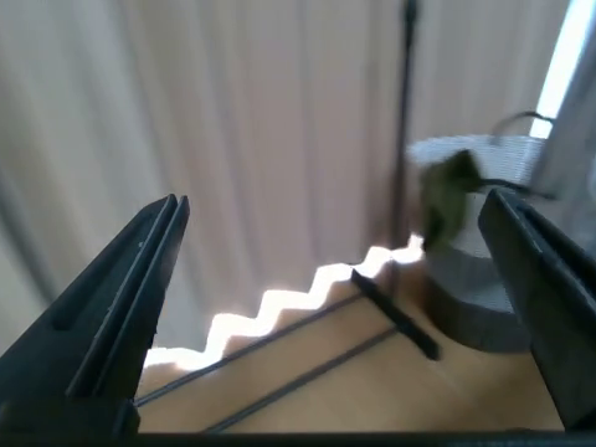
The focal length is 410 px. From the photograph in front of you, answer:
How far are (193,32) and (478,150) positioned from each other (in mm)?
758

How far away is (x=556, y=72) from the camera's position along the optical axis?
50.86 inches

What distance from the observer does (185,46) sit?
28.53 inches

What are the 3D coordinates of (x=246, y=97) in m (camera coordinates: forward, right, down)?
(0.860, -0.111, -0.268)

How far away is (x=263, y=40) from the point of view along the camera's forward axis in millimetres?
803

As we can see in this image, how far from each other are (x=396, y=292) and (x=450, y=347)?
21.8cm

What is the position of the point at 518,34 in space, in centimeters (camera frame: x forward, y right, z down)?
(112.5, 62.1, -53.5)

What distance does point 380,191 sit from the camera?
1.180 meters

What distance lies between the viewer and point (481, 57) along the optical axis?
110.1cm

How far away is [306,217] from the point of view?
1074 mm

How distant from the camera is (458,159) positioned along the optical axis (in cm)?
81.8

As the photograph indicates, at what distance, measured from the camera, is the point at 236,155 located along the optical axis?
90.0 centimetres

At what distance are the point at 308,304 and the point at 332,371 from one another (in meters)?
0.231

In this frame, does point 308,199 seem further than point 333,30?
Yes

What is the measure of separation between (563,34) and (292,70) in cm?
93.8

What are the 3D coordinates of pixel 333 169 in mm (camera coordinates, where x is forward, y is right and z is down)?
(1060, 91, -142)

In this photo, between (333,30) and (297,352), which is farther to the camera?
(297,352)

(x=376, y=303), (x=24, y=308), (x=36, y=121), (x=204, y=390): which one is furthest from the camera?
(x=376, y=303)

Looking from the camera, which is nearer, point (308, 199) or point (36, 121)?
point (36, 121)

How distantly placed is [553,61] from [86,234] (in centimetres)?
142.5

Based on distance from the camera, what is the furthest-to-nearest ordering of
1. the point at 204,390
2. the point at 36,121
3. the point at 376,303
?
the point at 376,303 → the point at 204,390 → the point at 36,121

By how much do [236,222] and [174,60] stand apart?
386 mm

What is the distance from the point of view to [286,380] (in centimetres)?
100.4
